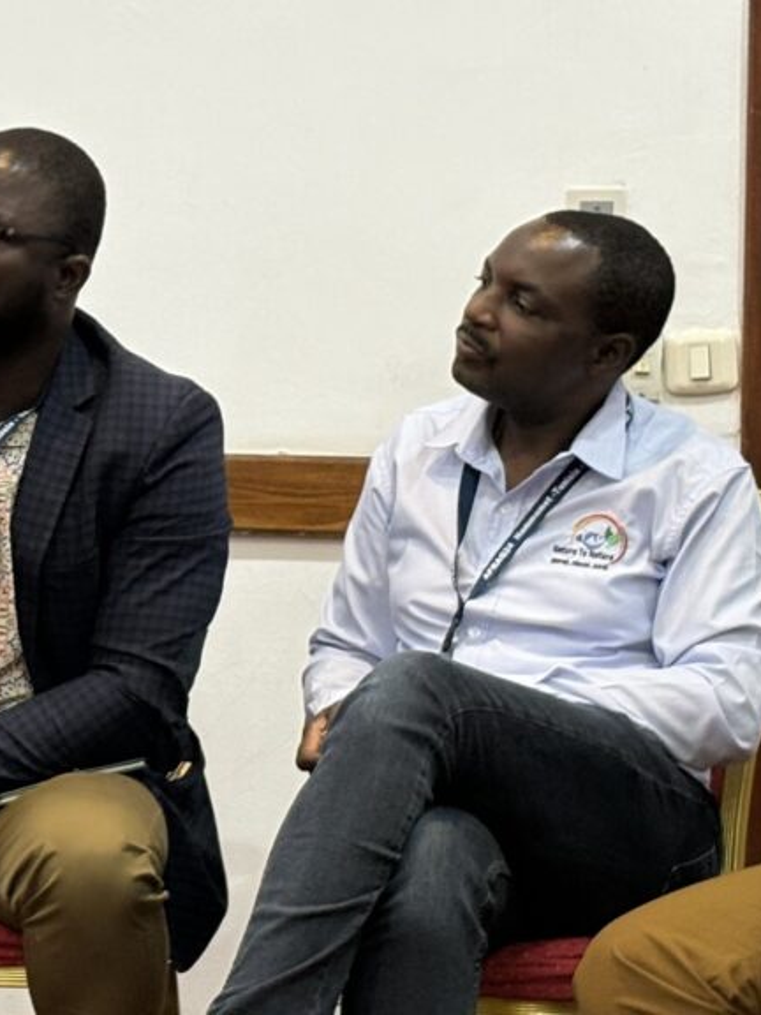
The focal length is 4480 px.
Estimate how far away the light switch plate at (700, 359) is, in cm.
720.7
